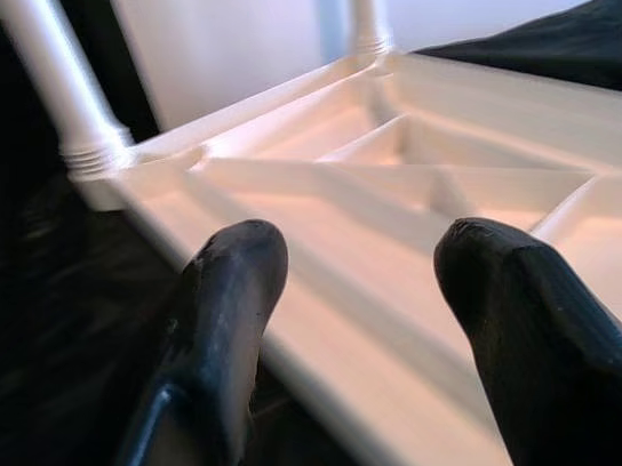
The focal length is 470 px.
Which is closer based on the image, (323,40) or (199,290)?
(199,290)

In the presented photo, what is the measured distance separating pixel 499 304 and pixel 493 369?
0.012m

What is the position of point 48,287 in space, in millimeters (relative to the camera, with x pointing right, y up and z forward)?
(-193, -40, 352)

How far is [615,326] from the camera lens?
0.201 feet

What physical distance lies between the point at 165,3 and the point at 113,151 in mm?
169

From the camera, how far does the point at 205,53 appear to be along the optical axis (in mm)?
467

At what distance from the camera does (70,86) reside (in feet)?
1.161

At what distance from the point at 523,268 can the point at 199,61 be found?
45.8 centimetres

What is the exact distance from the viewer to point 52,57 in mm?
344

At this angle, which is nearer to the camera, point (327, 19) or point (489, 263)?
point (489, 263)

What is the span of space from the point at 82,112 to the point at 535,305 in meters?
0.375

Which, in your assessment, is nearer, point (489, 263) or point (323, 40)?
point (489, 263)

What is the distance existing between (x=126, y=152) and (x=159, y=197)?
50mm

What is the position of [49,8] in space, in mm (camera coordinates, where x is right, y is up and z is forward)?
(-187, 161, 335)

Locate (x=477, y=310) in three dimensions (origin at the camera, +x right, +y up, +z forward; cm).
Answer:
(3.0, -1.4, 8.5)

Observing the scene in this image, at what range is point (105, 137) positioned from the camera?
0.370 meters

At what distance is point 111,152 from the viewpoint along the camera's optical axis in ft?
1.225

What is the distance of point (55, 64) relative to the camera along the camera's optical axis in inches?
13.64

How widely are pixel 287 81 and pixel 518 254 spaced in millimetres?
455

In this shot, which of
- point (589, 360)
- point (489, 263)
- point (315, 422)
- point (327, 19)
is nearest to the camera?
point (589, 360)

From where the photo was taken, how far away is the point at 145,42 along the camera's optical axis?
1.481 ft

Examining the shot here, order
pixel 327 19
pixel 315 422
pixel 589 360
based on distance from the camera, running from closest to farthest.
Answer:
1. pixel 589 360
2. pixel 315 422
3. pixel 327 19

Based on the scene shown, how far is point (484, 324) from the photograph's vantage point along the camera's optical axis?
0.082 meters
